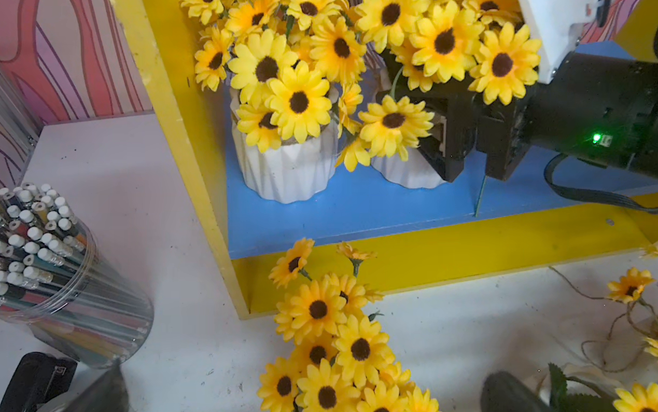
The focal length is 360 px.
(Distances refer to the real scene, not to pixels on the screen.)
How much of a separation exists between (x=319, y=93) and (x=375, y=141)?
41mm

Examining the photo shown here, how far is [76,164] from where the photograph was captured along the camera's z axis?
0.51 m

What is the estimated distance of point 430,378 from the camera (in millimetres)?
387

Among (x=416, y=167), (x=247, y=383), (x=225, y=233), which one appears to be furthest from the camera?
(x=247, y=383)

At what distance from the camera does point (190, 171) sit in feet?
0.68

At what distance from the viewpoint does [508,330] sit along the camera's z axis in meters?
0.41

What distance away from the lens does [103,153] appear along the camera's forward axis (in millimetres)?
523

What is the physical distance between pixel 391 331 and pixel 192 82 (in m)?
0.32

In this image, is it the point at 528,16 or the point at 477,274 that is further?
the point at 477,274

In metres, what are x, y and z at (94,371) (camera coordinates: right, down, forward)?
(-0.245, 0.160, 0.366)

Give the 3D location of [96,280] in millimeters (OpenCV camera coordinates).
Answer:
(-196, 58, 291)

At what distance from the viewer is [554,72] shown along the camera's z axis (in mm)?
218

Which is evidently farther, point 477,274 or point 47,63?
point 47,63

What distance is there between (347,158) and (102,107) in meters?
0.54

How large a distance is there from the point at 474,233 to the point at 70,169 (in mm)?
569

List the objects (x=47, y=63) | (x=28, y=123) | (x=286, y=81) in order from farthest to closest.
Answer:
(x=28, y=123), (x=47, y=63), (x=286, y=81)

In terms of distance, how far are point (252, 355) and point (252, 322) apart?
3.2cm

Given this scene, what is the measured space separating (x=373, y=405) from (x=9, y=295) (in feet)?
0.81

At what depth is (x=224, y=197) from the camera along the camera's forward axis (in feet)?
0.97

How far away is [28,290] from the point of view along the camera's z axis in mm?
239

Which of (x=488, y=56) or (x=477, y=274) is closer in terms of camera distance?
(x=488, y=56)

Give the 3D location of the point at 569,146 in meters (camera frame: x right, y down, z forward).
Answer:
(0.143, -0.034, 0.227)

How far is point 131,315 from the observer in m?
0.35
